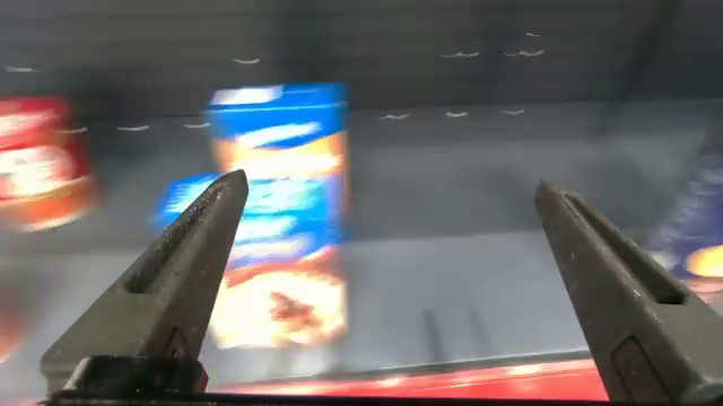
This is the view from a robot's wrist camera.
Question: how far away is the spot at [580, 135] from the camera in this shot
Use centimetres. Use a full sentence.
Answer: The z-distance from the camera to the spot at [580, 135] is 47.7 centimetres.

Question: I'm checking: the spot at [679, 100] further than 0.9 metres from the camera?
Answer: no

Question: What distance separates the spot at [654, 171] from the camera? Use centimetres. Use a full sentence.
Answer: Along the camera's viewing axis, the spot at [654, 171] is 44.4 centimetres out.

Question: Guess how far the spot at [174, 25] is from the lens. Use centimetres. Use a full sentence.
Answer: In camera coordinates, the spot at [174, 25] has a depth of 36.3 centimetres.

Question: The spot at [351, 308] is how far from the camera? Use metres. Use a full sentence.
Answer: Measured from the camera, the spot at [351, 308] is 0.311 metres away.

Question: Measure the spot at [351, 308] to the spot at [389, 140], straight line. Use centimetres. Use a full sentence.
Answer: Measured in 3D, the distance from the spot at [351, 308] to the spot at [389, 140] is 23.2 centimetres.

